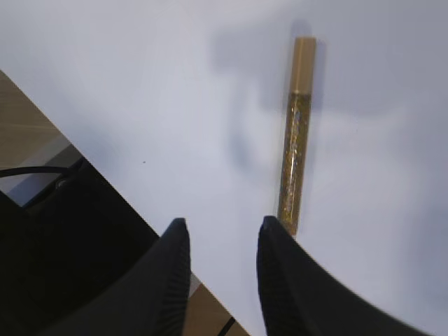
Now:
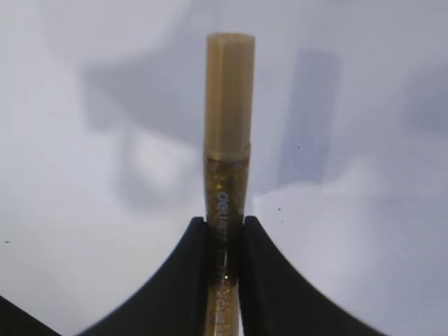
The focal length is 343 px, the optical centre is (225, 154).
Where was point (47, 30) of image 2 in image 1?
[203, 30]
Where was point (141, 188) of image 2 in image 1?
[239, 129]
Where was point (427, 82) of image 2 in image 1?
[421, 65]
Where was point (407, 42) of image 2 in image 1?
[408, 40]
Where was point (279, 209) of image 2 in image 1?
[326, 148]
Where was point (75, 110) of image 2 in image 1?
[209, 76]
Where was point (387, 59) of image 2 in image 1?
[396, 50]
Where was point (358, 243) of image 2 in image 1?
[379, 175]
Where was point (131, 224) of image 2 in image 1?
[229, 154]
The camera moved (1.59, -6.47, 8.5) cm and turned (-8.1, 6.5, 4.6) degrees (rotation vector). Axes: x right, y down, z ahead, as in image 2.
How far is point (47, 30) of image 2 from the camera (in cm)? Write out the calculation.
Same point in image 1: (203, 30)
Lens distortion: small
Corrected for the turn = (203, 30) rotated by (8.1, -6.5, -4.6) degrees = (148, -27)
Parallax in x = 148 - 47 = 101 px
Pixels from centre = 148 - 225 = -77 px
Depth = (focal length * move right - pixels from centre * move ahead) / parallax = (343 * 1.59 - (-77) * 8.5) / 101 = (545.37 - (-654.5)) / 101 = 1199.87 / 101 = 11.9 cm
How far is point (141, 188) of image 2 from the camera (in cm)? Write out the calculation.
Same point in image 1: (239, 129)
Lens distortion: small
Corrected for the turn = (239, 129) rotated by (8.1, -6.5, -4.6) degrees = (196, 80)
Parallax in y = 80 - 188 = -108 px
Pixels from centre = 80 - 154 = -74 px
Depth = (focal length * move down - pixels from centre * move ahead) / parallax = (343 * (-6.47) - (-74) * 8.5) / (-108) = (-2219.21 - (-629)) / (-108) = -1590.21 / (-108) = 14.7 cm
